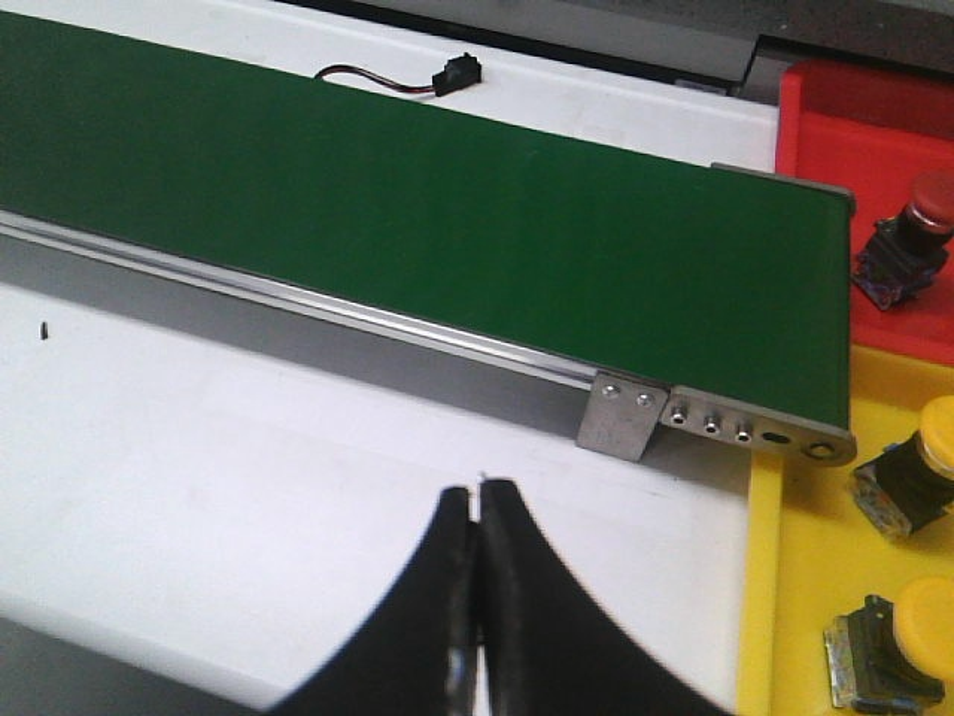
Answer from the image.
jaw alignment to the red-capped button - right by 23.8 cm, up by 0.8 cm
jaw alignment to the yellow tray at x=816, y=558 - right by 15.9 cm, down by 15.0 cm
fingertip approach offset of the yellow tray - 19.7 cm
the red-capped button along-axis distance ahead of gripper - 29.9 cm
